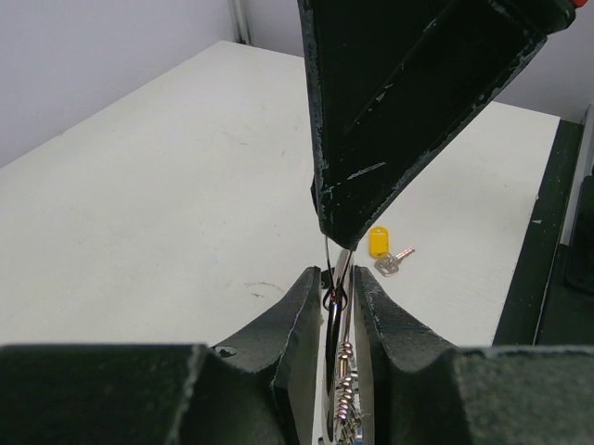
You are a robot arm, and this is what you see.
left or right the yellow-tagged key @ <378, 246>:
right
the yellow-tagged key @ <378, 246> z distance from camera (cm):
46.1
